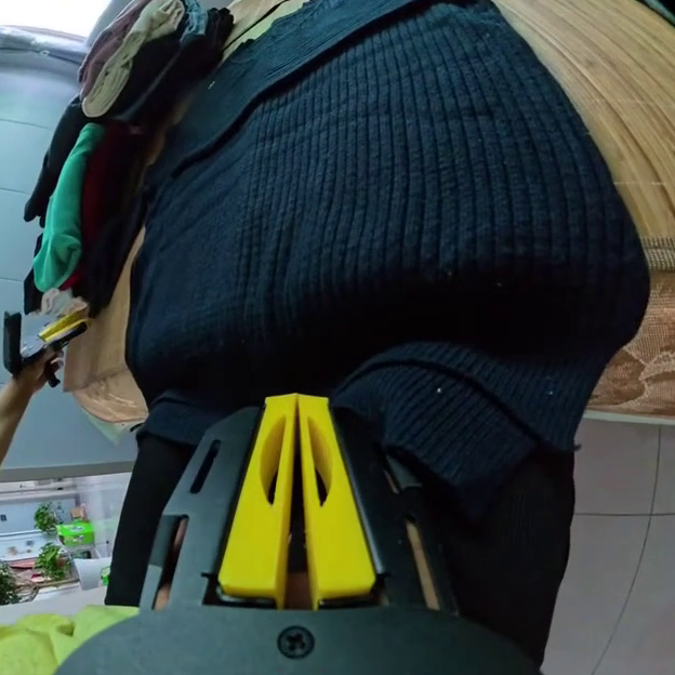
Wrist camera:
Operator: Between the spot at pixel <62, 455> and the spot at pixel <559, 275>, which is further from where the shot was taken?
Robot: spot at pixel <62, 455>
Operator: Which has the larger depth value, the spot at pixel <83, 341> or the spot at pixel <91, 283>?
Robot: spot at pixel <83, 341>
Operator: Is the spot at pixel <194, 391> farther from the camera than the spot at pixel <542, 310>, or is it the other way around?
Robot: spot at pixel <194, 391>
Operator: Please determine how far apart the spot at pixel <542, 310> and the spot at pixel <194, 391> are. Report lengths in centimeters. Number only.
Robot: 25.7
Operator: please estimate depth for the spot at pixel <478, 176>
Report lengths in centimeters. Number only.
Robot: 12.9
